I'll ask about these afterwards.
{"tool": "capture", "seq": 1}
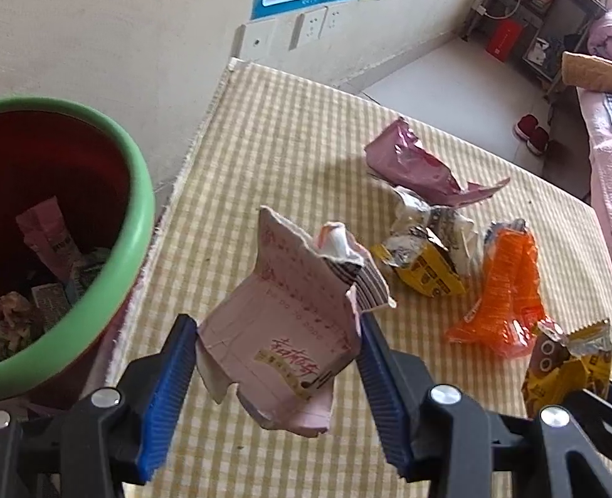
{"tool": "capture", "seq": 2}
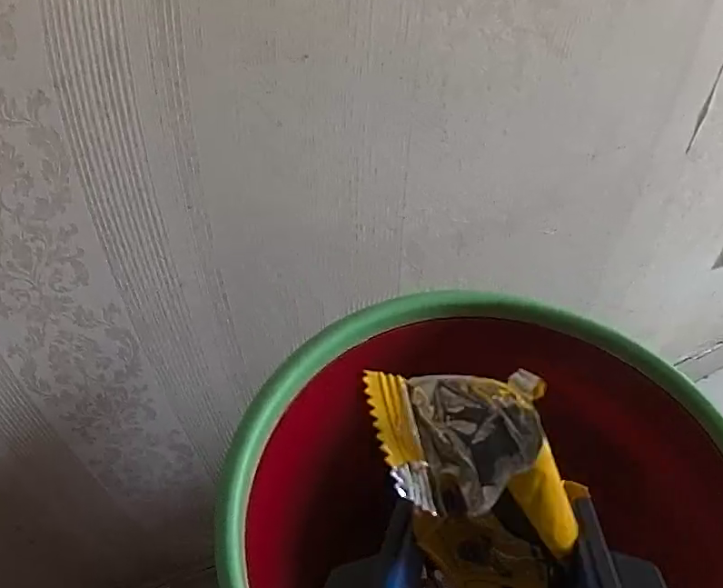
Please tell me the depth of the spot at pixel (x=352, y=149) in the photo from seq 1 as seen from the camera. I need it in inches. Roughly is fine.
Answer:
approx. 14 inches
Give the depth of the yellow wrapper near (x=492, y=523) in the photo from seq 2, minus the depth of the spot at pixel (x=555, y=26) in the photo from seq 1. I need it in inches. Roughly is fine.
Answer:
-67 inches
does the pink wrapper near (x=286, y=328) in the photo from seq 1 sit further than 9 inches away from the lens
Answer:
no
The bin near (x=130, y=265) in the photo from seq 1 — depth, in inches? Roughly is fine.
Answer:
approx. 8 inches
